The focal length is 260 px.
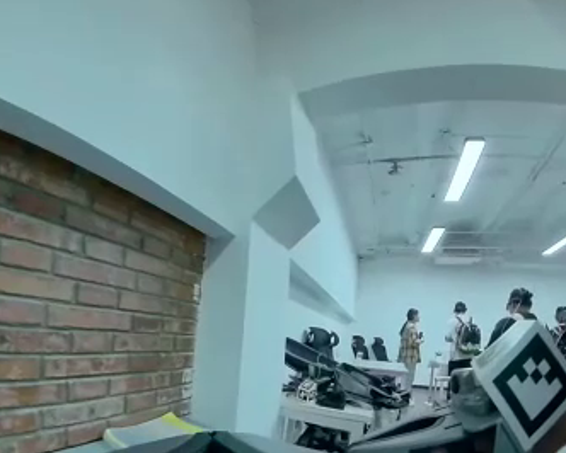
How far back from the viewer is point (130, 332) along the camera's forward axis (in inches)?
21.94

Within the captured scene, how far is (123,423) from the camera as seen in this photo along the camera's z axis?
0.45 metres

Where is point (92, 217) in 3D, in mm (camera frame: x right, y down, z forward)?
(-449, -49, 527)

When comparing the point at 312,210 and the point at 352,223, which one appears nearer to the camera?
the point at 312,210

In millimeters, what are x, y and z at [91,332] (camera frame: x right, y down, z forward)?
(-440, 230, 450)

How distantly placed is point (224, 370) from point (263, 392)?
234 mm

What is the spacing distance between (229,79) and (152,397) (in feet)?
4.03

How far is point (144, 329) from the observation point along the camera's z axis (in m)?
0.61

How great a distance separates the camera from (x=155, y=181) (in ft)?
1.91

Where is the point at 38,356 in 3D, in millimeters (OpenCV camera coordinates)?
(-483, 236, 316)

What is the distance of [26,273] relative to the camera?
345 millimetres

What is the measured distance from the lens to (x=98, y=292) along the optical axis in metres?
0.50

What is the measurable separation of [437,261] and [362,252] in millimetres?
1459

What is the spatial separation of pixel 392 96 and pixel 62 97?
1305 mm

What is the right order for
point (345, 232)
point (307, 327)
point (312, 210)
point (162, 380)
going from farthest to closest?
point (345, 232) → point (307, 327) → point (312, 210) → point (162, 380)

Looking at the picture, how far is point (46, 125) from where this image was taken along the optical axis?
350 millimetres

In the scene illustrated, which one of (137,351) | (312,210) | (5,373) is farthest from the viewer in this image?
(312,210)

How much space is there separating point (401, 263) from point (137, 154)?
5.31 meters

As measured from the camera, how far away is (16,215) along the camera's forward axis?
13.77 inches

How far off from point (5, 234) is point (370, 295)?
17.459 feet

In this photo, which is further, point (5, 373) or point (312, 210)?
point (312, 210)

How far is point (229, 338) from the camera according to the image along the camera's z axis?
2.562ft

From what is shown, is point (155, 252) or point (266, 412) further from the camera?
point (266, 412)
